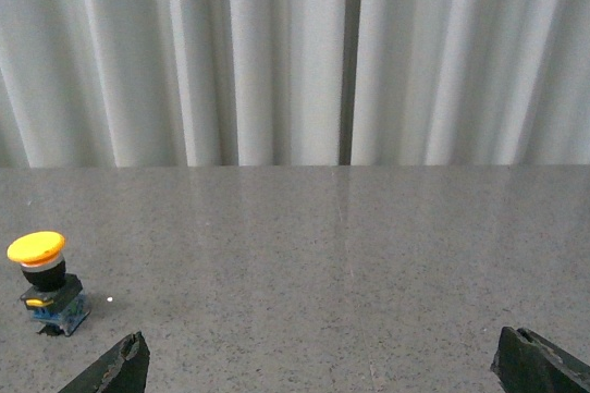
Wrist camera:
Should the end effector go left or right so it's aligned with the yellow button seen at (38, 247)? left
What's the z-distance of the yellow button seen at (38, 247) from the camera, in cm? 31.3 centimeters
